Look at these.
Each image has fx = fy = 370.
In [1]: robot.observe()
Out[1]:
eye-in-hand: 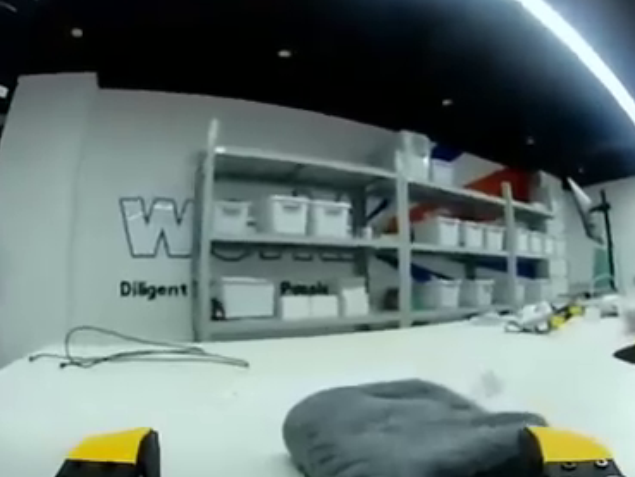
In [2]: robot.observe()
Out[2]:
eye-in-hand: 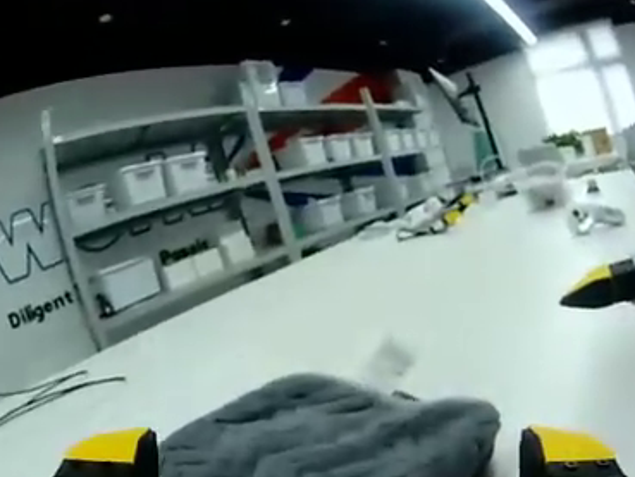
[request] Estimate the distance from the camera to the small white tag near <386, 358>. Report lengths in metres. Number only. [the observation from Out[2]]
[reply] 0.24
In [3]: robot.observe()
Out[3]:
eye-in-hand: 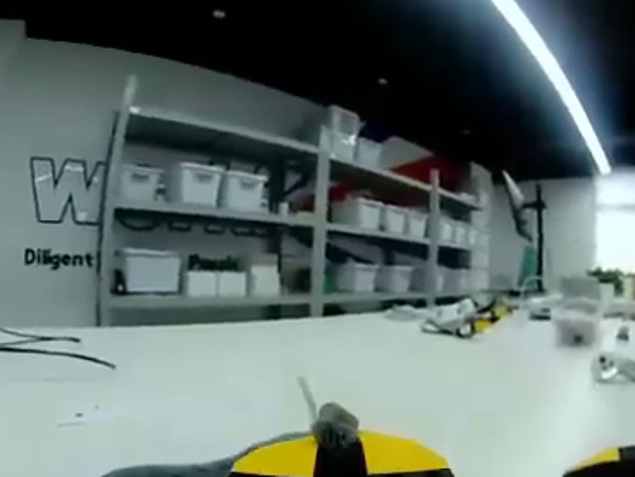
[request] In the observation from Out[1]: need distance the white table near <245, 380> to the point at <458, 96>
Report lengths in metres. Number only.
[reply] 3.83
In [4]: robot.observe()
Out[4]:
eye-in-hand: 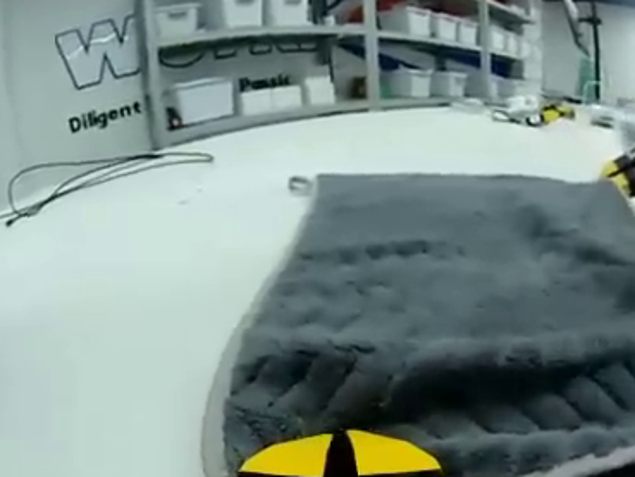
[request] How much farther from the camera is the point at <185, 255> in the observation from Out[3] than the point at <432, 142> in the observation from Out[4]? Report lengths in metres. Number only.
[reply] 2.00
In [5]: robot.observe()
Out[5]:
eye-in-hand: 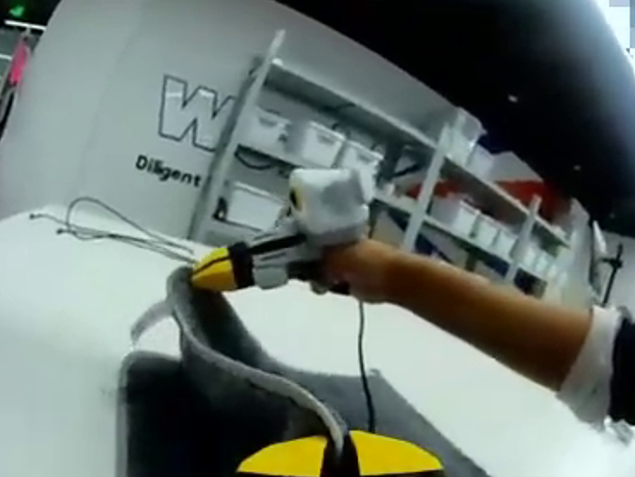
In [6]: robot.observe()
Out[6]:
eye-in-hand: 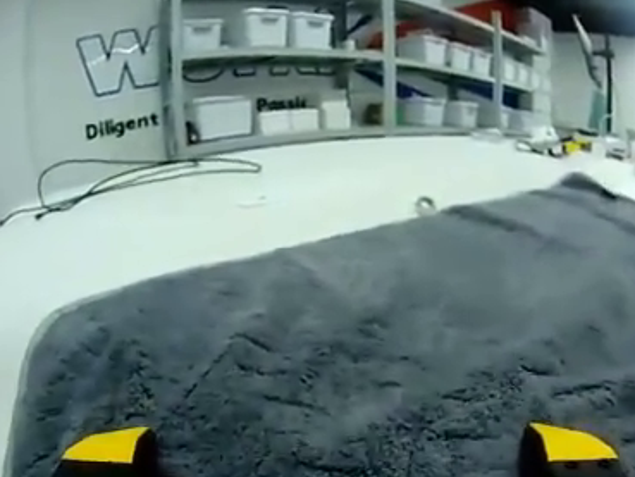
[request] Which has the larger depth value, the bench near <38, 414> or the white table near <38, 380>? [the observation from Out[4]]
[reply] white table
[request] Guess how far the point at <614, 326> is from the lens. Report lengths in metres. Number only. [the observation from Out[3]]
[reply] 1.11
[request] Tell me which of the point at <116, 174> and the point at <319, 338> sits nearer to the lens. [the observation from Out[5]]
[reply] point at <319, 338>
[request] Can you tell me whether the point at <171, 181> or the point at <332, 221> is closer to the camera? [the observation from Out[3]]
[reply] point at <171, 181>
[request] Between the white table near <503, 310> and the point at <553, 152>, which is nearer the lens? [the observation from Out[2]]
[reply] white table near <503, 310>
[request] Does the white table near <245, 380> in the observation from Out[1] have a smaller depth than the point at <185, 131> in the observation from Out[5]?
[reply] yes
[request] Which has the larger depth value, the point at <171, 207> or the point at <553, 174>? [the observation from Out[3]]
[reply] point at <553, 174>
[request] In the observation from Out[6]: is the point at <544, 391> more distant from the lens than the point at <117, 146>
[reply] no
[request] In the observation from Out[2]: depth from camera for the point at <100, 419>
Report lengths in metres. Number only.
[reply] 0.41
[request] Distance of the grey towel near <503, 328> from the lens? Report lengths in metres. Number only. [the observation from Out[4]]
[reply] 0.14
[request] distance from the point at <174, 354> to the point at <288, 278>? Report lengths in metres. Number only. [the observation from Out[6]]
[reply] 0.09
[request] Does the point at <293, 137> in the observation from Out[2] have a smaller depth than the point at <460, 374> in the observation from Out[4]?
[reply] no
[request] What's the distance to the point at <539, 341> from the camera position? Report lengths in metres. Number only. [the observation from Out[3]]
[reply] 0.92
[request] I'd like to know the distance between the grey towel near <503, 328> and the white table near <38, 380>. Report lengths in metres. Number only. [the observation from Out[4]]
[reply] 0.25
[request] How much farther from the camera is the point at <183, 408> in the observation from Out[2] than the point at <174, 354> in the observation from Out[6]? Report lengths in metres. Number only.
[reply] 0.24
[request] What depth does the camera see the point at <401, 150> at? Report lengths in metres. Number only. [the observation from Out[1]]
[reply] 3.09
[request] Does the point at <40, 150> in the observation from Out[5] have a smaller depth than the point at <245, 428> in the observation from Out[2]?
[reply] no
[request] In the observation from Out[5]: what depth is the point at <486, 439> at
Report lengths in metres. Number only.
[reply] 0.42
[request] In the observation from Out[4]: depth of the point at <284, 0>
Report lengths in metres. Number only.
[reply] 1.99
